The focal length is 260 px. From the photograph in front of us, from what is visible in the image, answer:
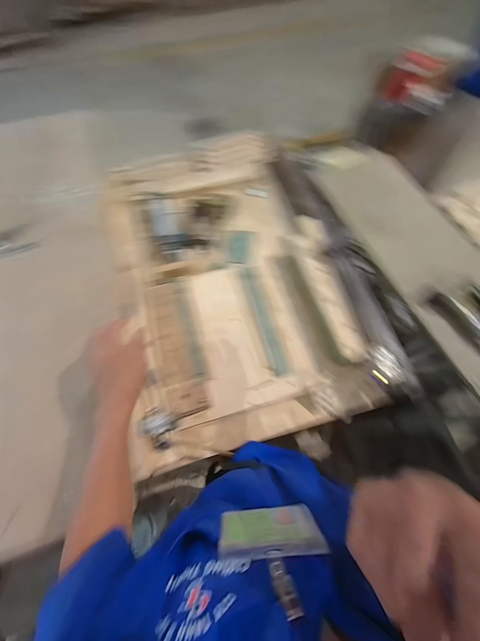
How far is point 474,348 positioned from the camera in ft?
1.97

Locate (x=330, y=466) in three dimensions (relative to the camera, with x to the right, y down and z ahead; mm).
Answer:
(466, 745, 1327)

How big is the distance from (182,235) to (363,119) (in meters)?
1.62

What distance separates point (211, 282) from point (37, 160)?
72.5 centimetres

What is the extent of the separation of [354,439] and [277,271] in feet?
3.62

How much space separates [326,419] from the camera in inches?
26.84

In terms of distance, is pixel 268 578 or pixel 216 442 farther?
pixel 216 442

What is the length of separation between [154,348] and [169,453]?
0.814 feet

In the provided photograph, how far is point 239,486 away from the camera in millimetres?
428

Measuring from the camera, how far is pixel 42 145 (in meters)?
0.91

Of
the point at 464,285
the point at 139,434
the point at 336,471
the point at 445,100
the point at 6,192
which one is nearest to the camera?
the point at 139,434

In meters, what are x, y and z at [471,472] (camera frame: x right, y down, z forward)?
(1.114, 0.729, 1.247)

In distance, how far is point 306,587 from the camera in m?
0.20

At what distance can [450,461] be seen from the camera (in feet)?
4.27

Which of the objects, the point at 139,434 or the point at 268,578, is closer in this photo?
the point at 268,578

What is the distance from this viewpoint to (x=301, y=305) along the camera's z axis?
2.514 ft

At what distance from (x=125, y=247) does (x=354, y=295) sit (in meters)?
0.69

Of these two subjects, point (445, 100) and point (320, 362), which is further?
point (445, 100)

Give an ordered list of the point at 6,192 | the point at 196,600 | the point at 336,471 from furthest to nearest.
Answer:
the point at 336,471 > the point at 6,192 > the point at 196,600

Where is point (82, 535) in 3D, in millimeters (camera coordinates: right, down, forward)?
(-210, 285, 345)

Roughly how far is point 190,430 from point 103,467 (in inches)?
10.17

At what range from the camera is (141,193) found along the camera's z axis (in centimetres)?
84.9

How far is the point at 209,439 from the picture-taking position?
63.2cm
